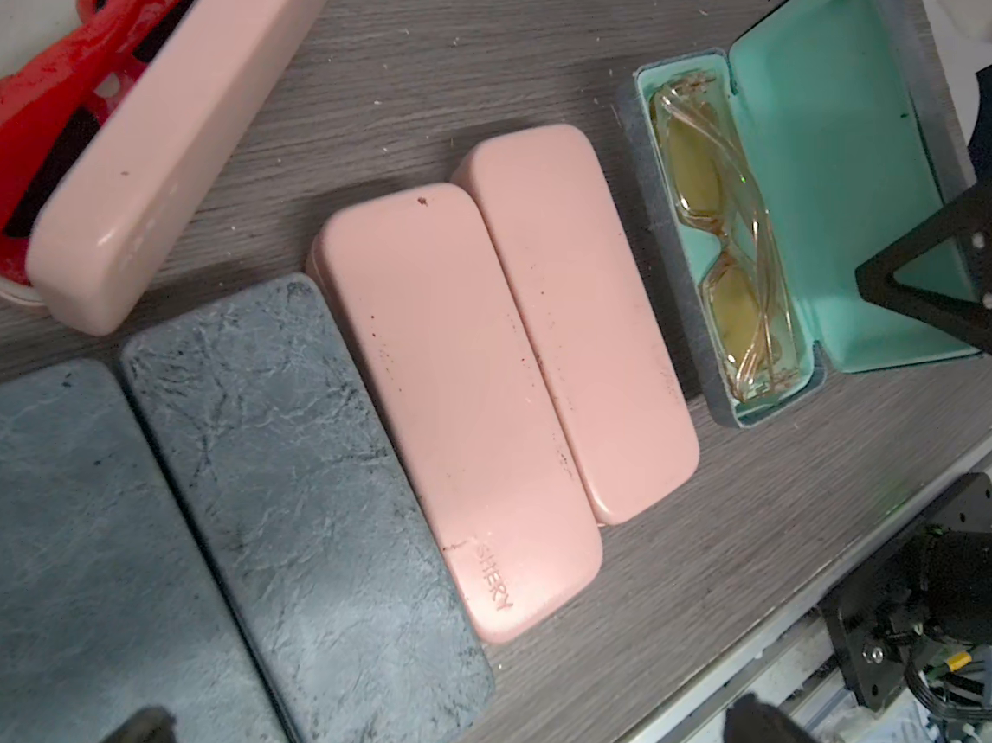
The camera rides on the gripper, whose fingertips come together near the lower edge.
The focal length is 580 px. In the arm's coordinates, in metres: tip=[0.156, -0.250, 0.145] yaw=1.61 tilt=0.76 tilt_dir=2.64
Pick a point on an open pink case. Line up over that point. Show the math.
Open pink case: pixel (182, 120)
Spot straight below the gripper: (306, 636)
Error right in the image ≈ -0.045 m
Error up in the image ≈ 0.121 m
Image right, in the arm's axes = (cos(yaw), sin(yaw)) = (cos(1.61), sin(1.61)) = (-0.039, 0.999)
Image up, in the arm's axes = (-sin(yaw), cos(yaw)) = (-0.999, -0.039)
Move = error right · image right + error up · image up = -0.045 · (-0.039, 0.999) + 0.121 · (-0.999, -0.039) = (-0.119, -0.050) m
Goal = tip + move = (0.156, -0.250) + (-0.119, -0.050) = (0.037, -0.300) m
Length of the move = √((-0.119)² + (-0.050)²) = 0.129 m
Lined up already (within 0.02 m)? 0.129 ≥ 0.02, so no
